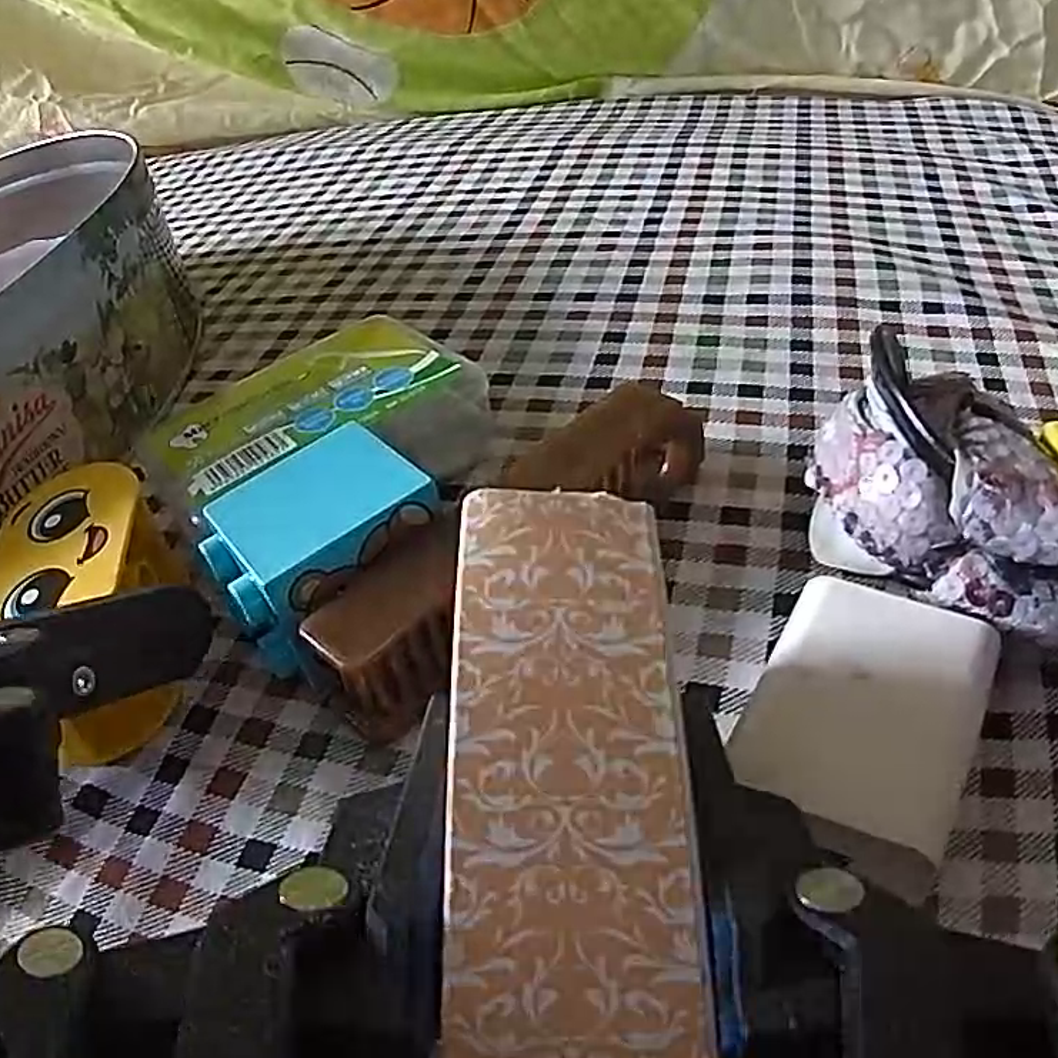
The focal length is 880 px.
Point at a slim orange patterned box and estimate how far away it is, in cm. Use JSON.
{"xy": [570, 951], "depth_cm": 7.3}
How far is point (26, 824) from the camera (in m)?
0.092
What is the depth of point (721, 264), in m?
0.283
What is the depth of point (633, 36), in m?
0.415
